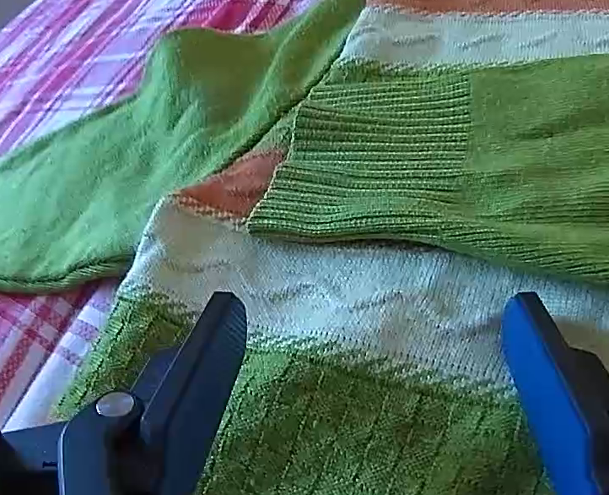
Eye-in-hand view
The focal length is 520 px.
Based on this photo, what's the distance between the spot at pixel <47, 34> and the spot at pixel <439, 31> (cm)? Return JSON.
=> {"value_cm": 51.1}
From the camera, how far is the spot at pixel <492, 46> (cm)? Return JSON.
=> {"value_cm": 18.0}
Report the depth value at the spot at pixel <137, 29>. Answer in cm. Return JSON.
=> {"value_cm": 37.3}
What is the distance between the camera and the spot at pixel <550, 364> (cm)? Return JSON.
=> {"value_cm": 8.4}
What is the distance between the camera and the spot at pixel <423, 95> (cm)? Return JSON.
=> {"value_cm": 17.0}
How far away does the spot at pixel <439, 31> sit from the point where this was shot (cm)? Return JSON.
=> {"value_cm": 19.6}
